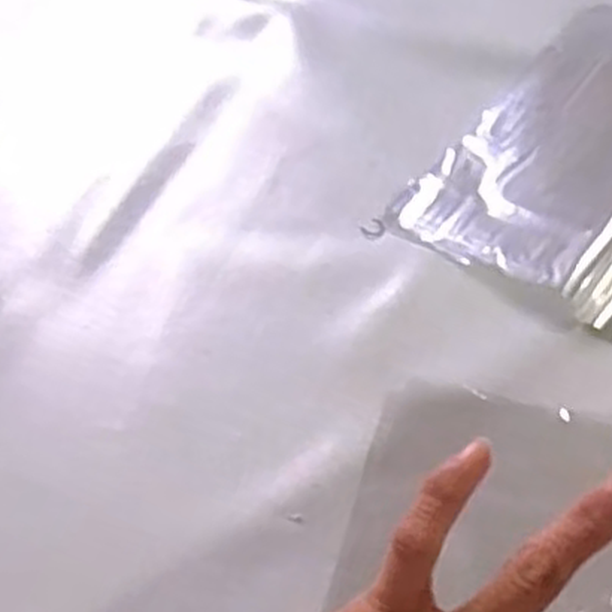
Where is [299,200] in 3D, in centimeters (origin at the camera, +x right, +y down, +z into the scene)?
(-0.4, -6.7, 60.1)

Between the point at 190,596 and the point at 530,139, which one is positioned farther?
the point at 530,139

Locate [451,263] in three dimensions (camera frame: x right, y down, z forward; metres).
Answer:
(0.087, -0.025, 0.549)

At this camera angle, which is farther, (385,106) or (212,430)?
(385,106)

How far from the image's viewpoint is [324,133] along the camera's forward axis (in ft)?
2.083

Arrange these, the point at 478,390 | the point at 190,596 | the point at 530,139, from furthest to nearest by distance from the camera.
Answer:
1. the point at 530,139
2. the point at 478,390
3. the point at 190,596

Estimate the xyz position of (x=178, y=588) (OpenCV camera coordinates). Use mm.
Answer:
(-59, 133, 449)

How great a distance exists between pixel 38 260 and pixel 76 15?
0.807ft

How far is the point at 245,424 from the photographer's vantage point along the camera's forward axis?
499 mm

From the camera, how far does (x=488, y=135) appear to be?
603 millimetres

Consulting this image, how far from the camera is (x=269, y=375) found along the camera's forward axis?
0.518 m

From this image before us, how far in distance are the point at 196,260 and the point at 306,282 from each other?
69 millimetres

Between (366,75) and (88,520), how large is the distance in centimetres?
36.4

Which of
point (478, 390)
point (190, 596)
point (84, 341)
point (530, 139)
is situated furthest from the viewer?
point (530, 139)

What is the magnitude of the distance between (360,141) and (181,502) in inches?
10.83

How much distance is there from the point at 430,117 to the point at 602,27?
0.157 meters

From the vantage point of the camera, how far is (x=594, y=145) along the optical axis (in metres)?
0.580

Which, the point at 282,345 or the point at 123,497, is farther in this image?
the point at 282,345

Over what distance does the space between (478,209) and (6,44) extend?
37.7 cm

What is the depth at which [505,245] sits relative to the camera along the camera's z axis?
21.46 inches

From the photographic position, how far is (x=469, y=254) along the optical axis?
1.803 ft

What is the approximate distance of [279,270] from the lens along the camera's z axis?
0.567 metres

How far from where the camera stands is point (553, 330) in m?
0.507
